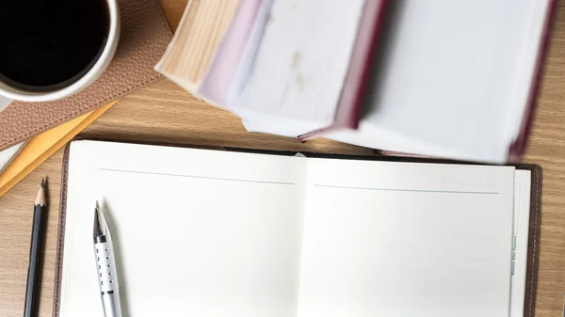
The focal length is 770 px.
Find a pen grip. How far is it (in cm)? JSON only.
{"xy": [106, 266], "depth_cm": 51.7}
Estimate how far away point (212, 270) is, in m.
0.529
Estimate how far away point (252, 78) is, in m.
0.397
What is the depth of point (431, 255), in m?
0.531
